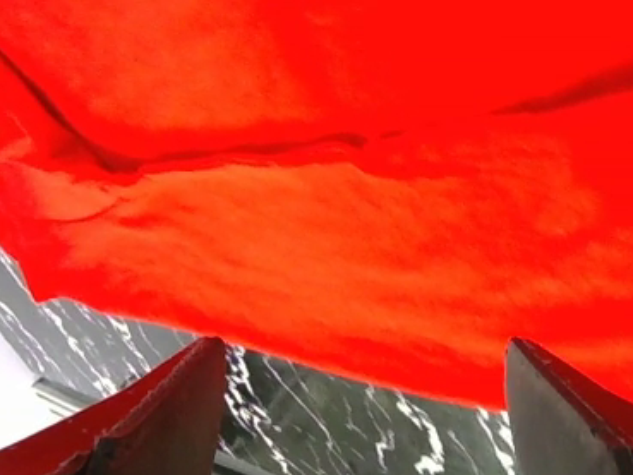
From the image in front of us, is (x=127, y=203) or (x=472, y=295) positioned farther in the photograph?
(x=127, y=203)

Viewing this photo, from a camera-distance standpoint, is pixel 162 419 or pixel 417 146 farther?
pixel 417 146

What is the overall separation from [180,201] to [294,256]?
6.9cm

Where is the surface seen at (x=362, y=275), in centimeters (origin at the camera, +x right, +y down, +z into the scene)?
(1.9, 1.5, 27.0)

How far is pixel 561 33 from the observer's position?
0.530ft

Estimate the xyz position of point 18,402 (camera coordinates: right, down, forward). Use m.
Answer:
(-0.394, 0.219, 0.911)

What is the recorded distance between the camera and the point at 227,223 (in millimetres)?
316

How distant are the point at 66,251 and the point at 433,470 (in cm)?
28.9

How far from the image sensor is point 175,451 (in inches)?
4.32

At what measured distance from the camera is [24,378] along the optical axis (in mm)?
906

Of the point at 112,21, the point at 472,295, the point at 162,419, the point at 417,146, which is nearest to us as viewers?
the point at 162,419

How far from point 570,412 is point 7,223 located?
0.49m

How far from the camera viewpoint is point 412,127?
211 mm

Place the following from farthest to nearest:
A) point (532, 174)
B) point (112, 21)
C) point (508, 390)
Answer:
point (112, 21) > point (532, 174) > point (508, 390)

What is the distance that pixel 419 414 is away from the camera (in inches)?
12.47

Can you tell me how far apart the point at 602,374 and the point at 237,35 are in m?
0.17

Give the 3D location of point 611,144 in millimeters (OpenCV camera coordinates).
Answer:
(75, -24, 166)

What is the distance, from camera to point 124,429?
0.304 feet

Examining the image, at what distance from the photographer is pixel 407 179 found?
0.725 feet

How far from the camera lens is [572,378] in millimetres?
109

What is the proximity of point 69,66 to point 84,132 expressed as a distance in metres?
0.04

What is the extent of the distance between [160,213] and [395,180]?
0.16m

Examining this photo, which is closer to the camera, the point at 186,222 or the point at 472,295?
the point at 472,295
